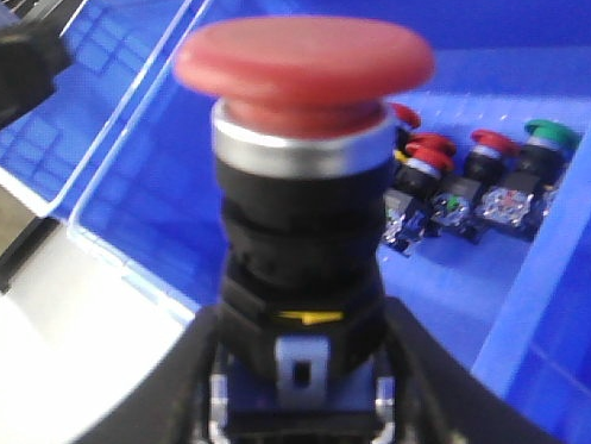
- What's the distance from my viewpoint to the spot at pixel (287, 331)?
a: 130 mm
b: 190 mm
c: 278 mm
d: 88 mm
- d
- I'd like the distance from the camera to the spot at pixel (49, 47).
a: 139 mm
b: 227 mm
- b
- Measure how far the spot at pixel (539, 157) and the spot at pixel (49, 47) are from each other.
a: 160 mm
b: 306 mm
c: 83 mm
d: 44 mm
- b
